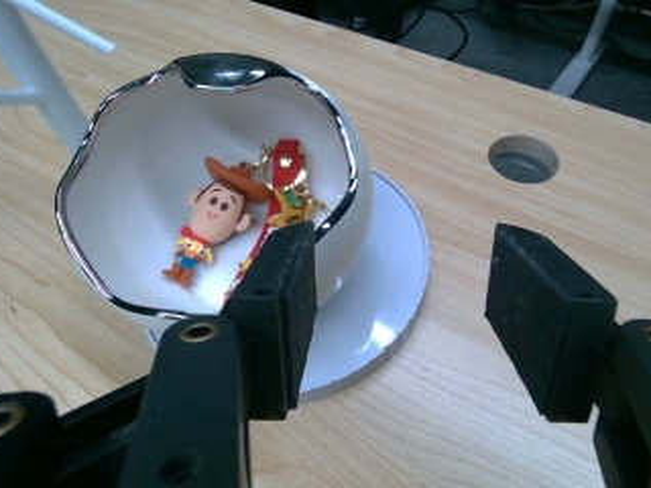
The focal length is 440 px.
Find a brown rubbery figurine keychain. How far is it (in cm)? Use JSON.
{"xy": [220, 218], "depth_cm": 23.7}
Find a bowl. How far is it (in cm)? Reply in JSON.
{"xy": [226, 120], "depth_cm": 24.8}
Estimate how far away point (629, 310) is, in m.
0.246
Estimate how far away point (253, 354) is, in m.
0.075
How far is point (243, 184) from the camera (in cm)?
23.9
